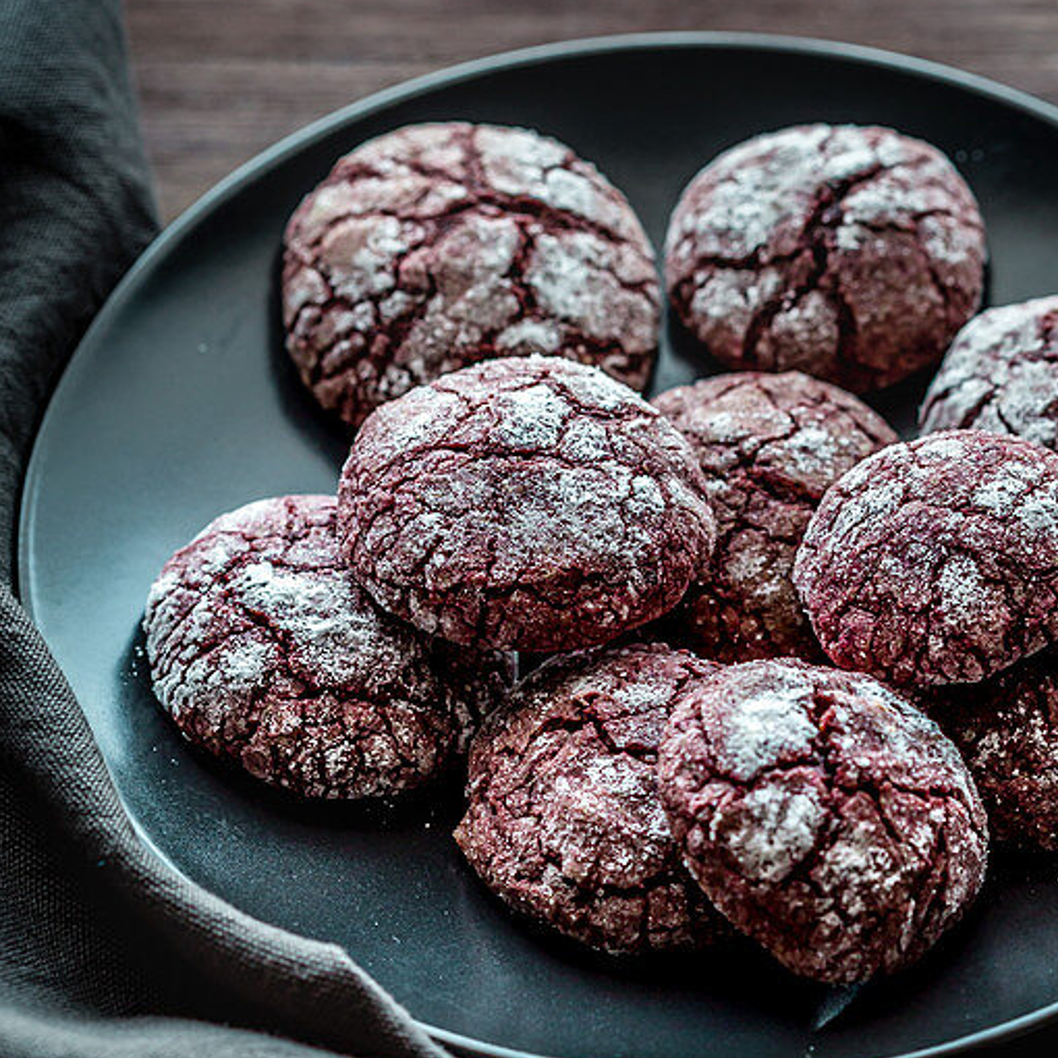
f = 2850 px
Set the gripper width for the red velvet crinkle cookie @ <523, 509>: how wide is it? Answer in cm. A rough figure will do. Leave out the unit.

7

